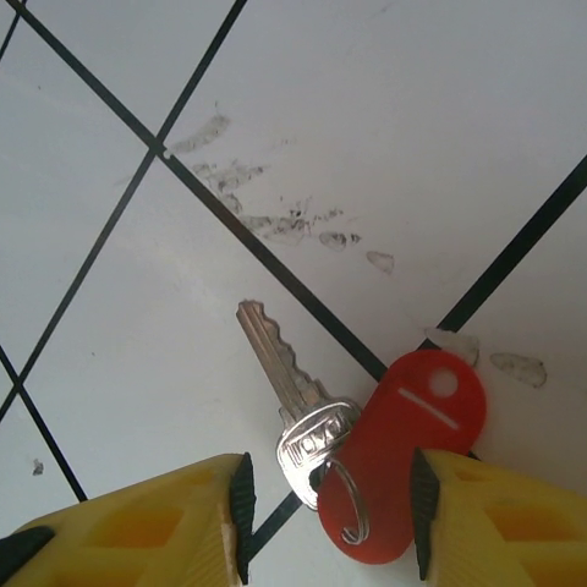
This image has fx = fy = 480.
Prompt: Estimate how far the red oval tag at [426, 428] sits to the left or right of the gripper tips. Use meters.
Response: My estimate is 0.02 meters to the right.

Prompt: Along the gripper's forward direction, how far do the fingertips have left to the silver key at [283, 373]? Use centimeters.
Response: Looks like 3 centimeters.

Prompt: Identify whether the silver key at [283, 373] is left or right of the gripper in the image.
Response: The silver key at [283, 373]? left.

